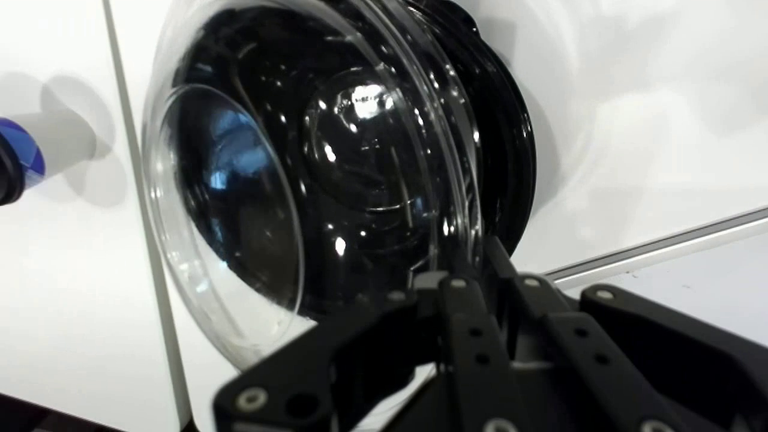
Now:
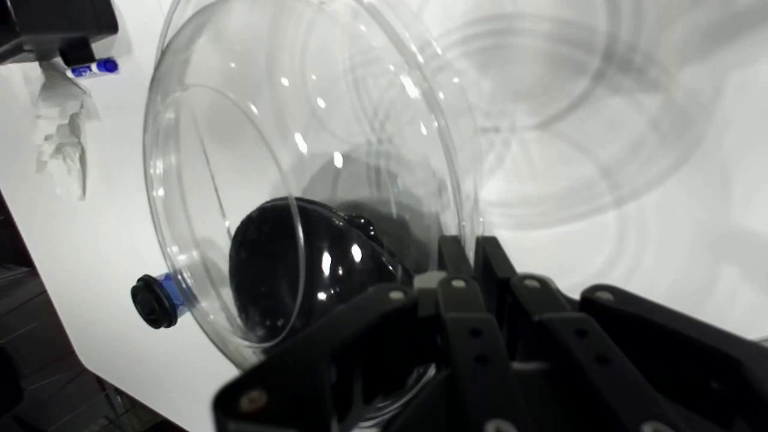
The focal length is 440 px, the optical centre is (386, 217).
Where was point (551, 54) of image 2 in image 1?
out of view
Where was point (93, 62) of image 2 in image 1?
out of view
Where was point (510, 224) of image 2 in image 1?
[589, 70]
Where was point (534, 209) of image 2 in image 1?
[626, 52]
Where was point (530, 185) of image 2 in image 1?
[632, 20]
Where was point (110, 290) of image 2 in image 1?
out of view
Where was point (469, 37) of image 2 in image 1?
out of view
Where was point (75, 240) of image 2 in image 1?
out of view
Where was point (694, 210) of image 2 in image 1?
out of view
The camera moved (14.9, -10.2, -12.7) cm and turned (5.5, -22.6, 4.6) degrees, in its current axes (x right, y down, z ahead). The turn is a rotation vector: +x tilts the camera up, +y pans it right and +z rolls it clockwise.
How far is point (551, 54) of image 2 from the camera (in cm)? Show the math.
In image 1: out of view, so can't triangulate
Estimated depth ≈ 30.6 cm
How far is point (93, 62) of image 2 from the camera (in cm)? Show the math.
In image 1: out of view, so can't triangulate
Estimated depth ≈ 60.2 cm
